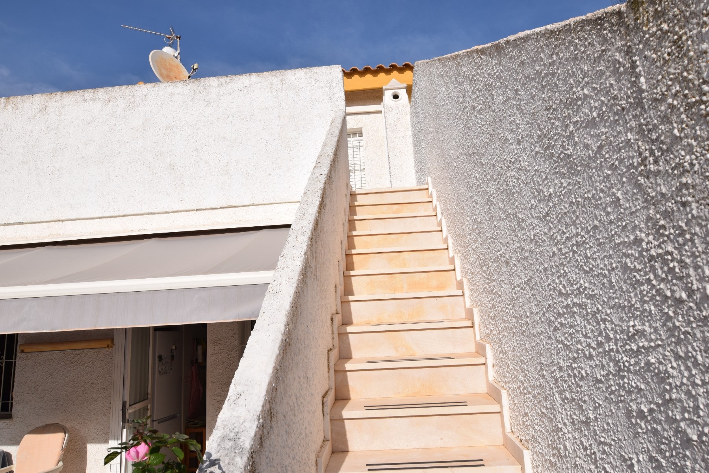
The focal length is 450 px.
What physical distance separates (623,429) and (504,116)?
8.30 feet

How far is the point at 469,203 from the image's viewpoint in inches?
215

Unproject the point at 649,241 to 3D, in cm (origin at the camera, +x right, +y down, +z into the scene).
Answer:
(130, 2, 198)

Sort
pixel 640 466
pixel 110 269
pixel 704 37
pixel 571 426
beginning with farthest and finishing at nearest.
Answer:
pixel 110 269 > pixel 571 426 > pixel 640 466 > pixel 704 37

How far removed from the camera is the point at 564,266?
284 centimetres

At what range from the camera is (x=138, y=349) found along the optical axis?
9.03 meters

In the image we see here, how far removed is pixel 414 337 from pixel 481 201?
1796 millimetres

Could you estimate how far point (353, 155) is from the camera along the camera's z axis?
13695 mm

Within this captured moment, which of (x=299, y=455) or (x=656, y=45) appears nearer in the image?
(x=656, y=45)

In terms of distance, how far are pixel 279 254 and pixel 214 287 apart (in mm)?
1288

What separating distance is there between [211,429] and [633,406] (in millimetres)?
7415

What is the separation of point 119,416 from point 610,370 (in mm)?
8579

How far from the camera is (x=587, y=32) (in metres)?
2.38

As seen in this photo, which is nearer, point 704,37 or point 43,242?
point 704,37

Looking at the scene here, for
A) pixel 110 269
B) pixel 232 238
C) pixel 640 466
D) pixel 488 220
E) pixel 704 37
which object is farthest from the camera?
pixel 232 238

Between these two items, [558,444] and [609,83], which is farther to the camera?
[558,444]

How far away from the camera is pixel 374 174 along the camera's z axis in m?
13.3

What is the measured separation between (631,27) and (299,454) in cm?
312

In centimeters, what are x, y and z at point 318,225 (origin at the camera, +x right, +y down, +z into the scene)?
(-37, -12, 462)

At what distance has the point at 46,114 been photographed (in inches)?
355

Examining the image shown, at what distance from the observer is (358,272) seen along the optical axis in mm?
6531

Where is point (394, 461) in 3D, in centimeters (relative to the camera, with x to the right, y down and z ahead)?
(35, 198, 398)

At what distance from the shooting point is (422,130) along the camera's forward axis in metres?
9.71
